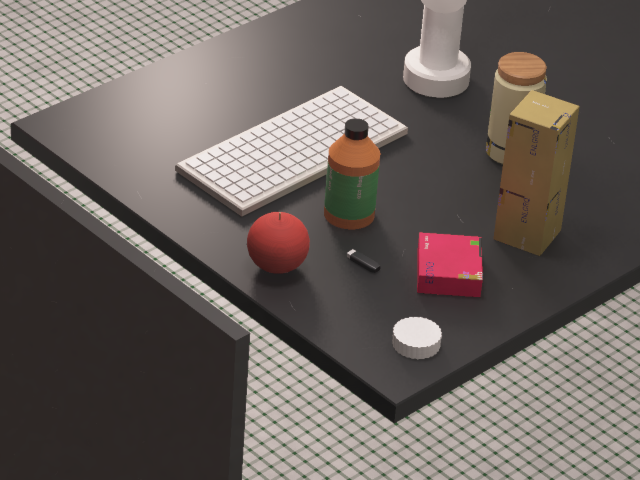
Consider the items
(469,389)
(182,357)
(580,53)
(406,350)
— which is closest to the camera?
(182,357)

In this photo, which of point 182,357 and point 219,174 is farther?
point 219,174

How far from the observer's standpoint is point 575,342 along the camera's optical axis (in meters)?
4.306

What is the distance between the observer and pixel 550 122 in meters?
3.008

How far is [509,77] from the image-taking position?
125.41 inches

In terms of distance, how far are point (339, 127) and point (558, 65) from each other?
0.377m

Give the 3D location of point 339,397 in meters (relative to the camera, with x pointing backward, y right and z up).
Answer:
(-4.148, 0.033, -0.266)

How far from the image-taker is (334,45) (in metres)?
3.481

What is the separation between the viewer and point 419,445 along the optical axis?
4.062 m

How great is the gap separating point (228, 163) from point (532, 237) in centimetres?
41.3

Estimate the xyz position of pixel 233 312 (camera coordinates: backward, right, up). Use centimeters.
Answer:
(-431.4, -15.2, -12.7)

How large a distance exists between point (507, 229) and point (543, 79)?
0.735 feet

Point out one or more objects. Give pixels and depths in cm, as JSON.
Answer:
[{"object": "cap", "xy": [416, 338], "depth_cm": 293.2}, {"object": "keyboard", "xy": [283, 151], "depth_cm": 323.2}]

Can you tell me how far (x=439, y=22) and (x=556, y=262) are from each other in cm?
42.1

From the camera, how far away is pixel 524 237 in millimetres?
3105

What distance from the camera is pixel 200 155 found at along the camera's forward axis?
321.2cm

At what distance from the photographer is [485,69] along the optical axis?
345.5 cm

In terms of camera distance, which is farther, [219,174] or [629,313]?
[629,313]
